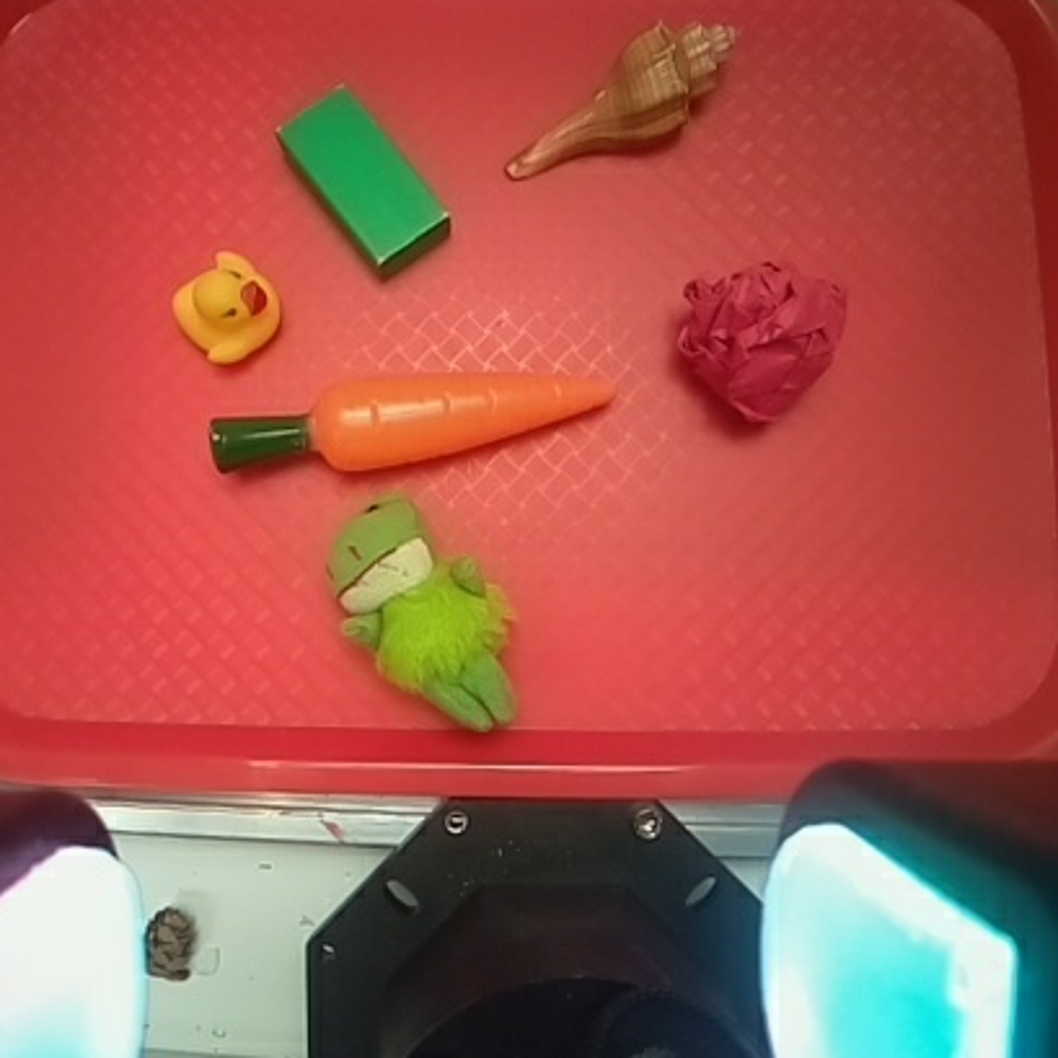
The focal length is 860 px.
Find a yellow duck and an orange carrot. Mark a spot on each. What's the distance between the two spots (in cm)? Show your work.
Yellow duck: at (228, 309), depth ≈ 28.4 cm
Orange carrot: at (417, 422), depth ≈ 27.5 cm
Offset in the image plane ≈ 7.5 cm
Depth offset = 28.4 − 27.5 = 0.9 cm
Straight-line distance = √(offset in the image plane² + depth offset²) = √(7.5² + 0.9²) = 7.6 cm
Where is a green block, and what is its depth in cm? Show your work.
Pixel: (363, 177)
Edges: (326, 209), (399, 151)
Size in pixels = √((399 − 326)² + (209 − 151)²) = 93 px
True size ≈ 3.2 cm
Depth = focal length × true size / size in pixels = 860 × 3.2 / 93 = 29.6 cm
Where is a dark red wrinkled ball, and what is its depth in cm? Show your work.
Pixel: (764, 340)
Edges: (685, 317), (830, 365)
Size in pixels = √((830 − 685)² + (365 − 317)²) = 153 px
True size ≈ 4.9 cm
Depth = focal length × true size / size in pixels = 860 × 4.9 / 153 = 27.5 cm
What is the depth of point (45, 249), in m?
0.302
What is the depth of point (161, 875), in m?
0.290
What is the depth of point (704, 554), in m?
0.283
